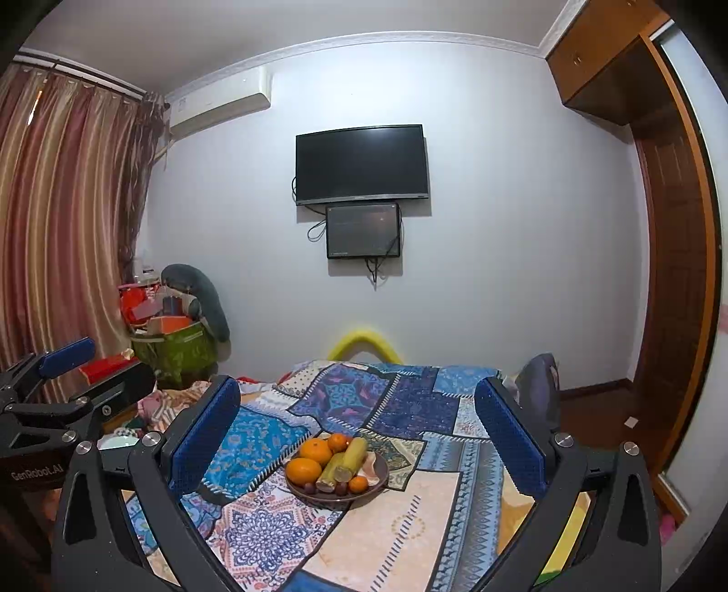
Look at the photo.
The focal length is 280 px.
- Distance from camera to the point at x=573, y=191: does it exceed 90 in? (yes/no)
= no
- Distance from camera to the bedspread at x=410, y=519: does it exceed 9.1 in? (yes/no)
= yes
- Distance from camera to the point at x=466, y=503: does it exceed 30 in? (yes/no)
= no
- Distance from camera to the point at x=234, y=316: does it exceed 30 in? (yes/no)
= yes
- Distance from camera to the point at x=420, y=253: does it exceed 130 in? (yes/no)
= no
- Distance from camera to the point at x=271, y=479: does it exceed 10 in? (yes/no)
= yes
